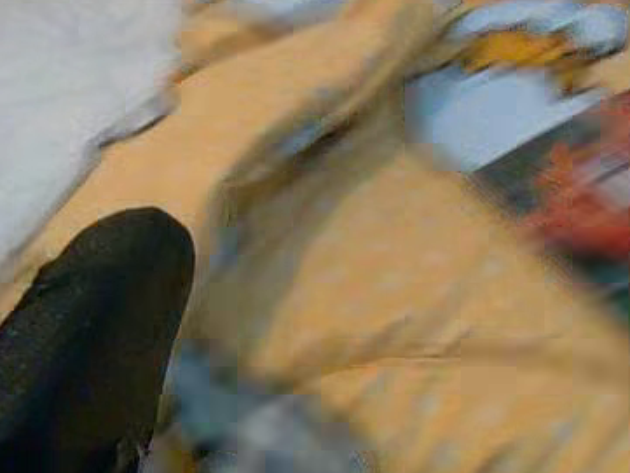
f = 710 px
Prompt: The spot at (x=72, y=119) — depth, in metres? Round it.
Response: Roughly 0.56 m.

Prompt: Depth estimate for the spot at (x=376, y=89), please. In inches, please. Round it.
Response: 17 in or so.

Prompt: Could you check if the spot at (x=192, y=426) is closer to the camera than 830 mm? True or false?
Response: true

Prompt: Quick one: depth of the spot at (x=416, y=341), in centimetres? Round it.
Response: Approximately 35 cm.

